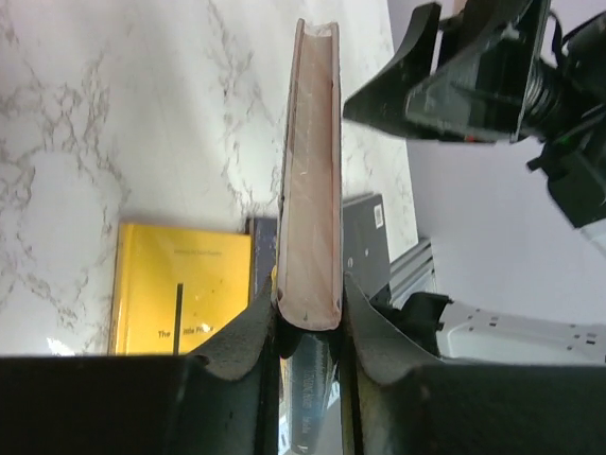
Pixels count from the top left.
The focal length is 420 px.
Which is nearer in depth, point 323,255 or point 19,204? point 323,255
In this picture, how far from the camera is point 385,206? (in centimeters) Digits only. 74.4
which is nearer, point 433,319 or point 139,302 point 139,302
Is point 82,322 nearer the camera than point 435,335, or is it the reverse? point 82,322
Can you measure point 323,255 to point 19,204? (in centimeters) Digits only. 29.4
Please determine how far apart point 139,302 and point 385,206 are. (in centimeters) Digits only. 48.5
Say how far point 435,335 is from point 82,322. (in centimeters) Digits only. 40.7
